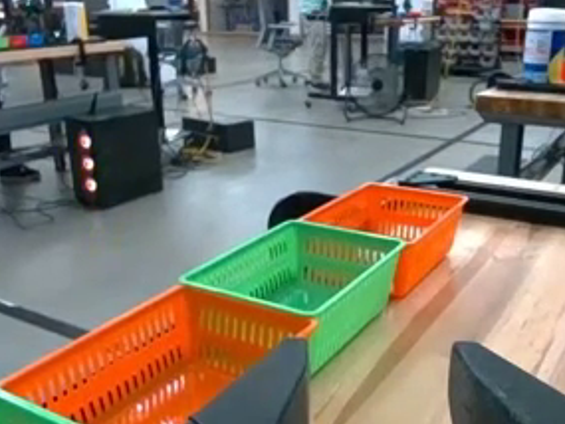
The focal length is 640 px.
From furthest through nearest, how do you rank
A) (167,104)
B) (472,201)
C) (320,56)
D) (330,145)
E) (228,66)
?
(228,66), (320,56), (167,104), (330,145), (472,201)

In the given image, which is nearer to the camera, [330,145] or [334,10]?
[330,145]

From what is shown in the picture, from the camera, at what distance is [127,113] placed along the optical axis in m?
3.501

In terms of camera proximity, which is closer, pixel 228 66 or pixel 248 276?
pixel 248 276

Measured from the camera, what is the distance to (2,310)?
239.8 cm

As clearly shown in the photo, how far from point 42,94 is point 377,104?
277.8 cm

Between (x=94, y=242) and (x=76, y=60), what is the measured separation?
3.600 feet

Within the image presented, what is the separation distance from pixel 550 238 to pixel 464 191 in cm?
14.6

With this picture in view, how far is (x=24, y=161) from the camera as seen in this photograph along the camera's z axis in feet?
11.944

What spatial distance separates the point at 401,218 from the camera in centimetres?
65.2

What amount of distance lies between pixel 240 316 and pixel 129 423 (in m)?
0.094

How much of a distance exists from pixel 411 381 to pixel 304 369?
0.353 m

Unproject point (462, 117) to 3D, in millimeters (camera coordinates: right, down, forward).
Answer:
(1430, -738, 5052)

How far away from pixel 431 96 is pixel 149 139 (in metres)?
2.932

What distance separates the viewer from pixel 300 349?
0.099 metres

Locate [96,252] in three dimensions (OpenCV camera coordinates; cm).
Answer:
(-81.5, 18.5, 289.8)

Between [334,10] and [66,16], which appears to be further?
[334,10]

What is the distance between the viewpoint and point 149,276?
103.43 inches

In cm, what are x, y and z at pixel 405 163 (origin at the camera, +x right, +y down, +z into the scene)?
(79.7, -30.8, 413.0)

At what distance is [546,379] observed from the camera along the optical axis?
41.7 cm

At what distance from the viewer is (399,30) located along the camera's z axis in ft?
17.966

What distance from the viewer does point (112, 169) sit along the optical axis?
3497 mm

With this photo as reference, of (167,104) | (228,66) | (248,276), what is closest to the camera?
(248,276)
